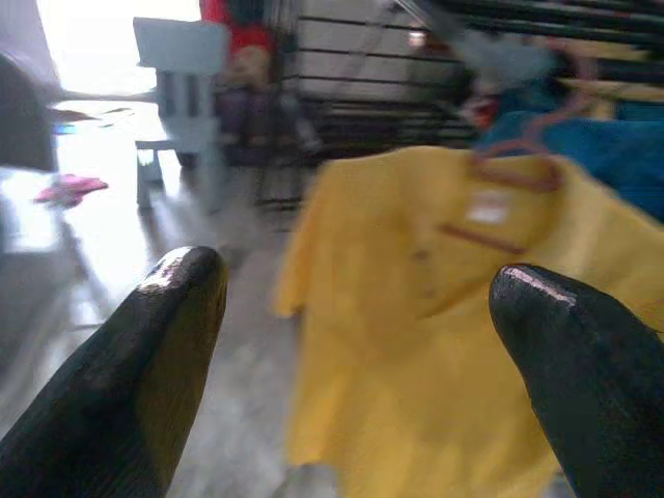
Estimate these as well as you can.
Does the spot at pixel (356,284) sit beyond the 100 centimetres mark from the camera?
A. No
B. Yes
A
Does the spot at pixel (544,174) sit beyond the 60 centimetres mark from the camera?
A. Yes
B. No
B
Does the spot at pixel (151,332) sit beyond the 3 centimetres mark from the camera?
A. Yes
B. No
A
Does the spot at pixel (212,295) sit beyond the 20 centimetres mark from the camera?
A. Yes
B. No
B
